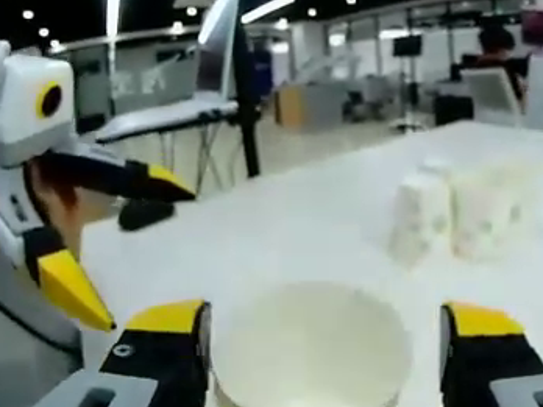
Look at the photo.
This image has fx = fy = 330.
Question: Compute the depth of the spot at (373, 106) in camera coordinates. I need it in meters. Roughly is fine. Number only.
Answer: 5.5

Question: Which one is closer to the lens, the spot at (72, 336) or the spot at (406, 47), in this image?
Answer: spot at (72, 336)

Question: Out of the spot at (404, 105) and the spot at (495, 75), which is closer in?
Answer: spot at (495, 75)

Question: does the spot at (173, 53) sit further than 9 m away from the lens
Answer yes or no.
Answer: no

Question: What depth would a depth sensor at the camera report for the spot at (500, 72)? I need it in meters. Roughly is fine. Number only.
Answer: 1.4

